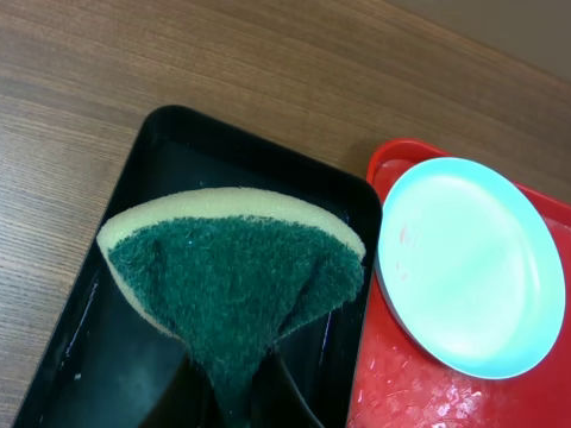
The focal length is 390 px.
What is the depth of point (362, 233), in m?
0.30
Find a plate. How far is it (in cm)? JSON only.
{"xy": [469, 260], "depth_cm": 34.4}
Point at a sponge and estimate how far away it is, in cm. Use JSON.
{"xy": [234, 259], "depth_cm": 7.3}
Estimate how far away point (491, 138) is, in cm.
39.8
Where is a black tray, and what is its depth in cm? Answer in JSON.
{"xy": [110, 363], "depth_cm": 24.9}
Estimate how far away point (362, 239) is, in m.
0.30
